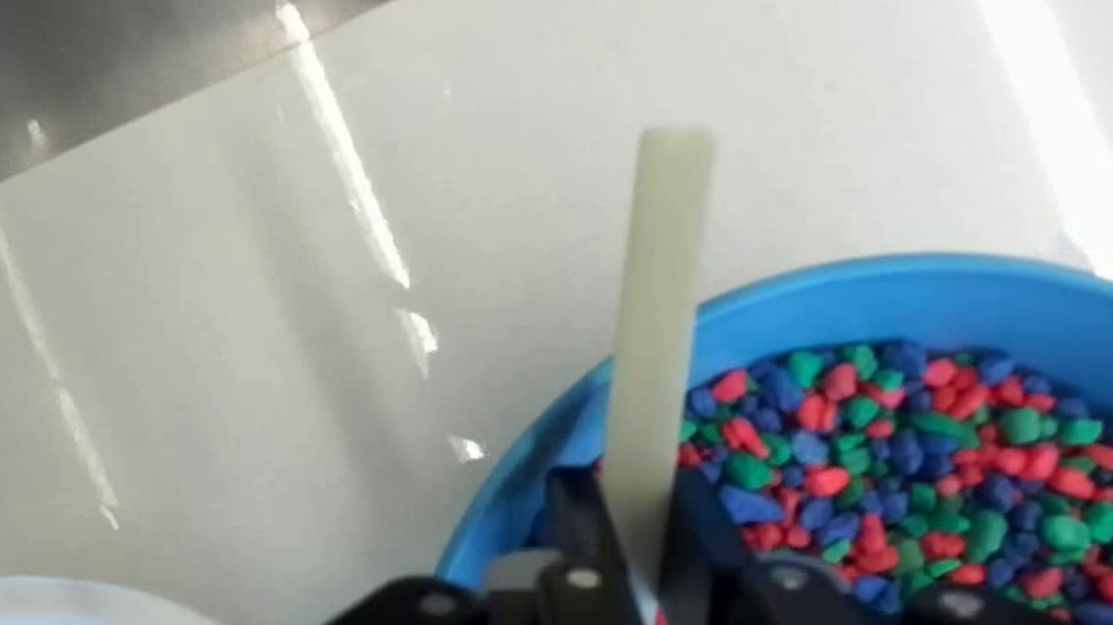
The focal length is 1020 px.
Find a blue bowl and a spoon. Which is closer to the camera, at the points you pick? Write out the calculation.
Blue bowl: at (947, 292), depth ~ 17.2 cm
Spoon: at (661, 262), depth ~ 14.9 cm
Comparison: 14.9 < 17.2
Answer: spoon
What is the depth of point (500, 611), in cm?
13.0
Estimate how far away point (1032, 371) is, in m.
0.189
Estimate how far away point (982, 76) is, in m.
0.225
